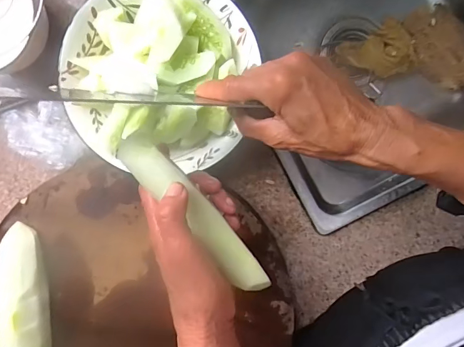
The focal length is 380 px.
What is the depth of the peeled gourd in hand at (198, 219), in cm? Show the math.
Endpoints: (125, 139), (264, 289)
True span: about 16.3 cm
Span in pixels = sqrt((264 - 125)^2 + (289 - 139)^2) = 205 px
Distance from the camera = focal length * true span / span in pixels = 380 * 16.3 / 205 = 30.2 cm
